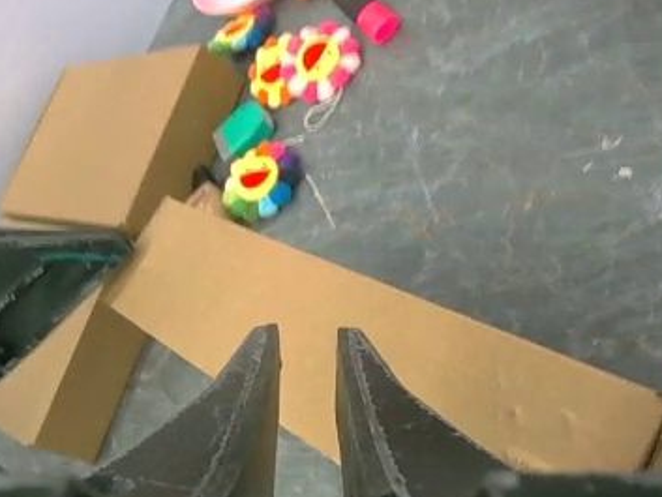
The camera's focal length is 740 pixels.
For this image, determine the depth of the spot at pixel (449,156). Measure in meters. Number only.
0.508
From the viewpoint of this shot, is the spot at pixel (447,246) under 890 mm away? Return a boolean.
True
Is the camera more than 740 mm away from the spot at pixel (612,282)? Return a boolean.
False
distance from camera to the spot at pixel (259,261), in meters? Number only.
0.297
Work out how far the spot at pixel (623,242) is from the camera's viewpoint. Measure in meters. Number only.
0.406
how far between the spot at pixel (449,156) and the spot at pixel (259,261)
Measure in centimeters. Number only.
24.7
